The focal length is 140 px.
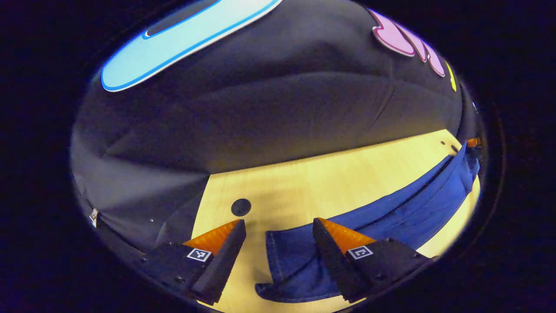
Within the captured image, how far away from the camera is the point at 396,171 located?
0.854ft

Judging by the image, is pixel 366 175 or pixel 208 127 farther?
pixel 366 175

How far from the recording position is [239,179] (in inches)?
13.98

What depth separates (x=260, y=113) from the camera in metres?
0.21

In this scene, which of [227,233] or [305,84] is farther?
[305,84]

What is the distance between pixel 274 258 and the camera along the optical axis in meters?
0.19

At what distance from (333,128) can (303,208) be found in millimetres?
194

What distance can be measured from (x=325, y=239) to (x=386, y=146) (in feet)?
1.26

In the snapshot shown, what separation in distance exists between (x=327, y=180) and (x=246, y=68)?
0.948ft

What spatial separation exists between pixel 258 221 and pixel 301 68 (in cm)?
31.0

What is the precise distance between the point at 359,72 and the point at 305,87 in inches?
3.79

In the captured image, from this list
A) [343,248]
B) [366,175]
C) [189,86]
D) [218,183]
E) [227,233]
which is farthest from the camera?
[218,183]

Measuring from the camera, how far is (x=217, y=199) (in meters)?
0.32

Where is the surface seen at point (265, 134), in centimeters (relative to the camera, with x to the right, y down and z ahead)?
(-2.2, -5.3, 25.6)

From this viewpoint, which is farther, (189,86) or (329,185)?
(329,185)

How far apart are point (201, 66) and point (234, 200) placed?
0.31 meters

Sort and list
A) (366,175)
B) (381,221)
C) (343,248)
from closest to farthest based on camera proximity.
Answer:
(343,248) < (381,221) < (366,175)

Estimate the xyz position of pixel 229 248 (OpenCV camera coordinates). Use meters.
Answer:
(-0.040, 0.085, 0.088)

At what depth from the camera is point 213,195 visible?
1.079 ft

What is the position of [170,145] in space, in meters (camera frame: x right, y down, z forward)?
(-0.228, -0.033, 0.230)

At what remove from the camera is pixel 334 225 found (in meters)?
0.12

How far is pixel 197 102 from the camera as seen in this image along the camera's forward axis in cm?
16.5

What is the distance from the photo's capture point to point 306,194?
0.29 metres
